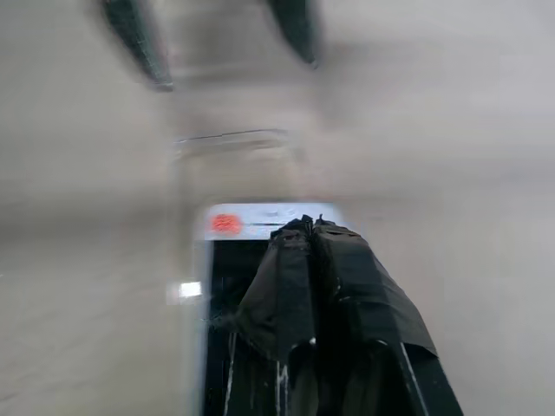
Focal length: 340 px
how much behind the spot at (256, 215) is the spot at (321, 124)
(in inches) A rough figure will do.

1 inch

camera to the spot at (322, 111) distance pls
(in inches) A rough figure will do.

7 inches

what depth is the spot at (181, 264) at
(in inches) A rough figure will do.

5 inches

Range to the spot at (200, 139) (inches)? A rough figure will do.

7 inches

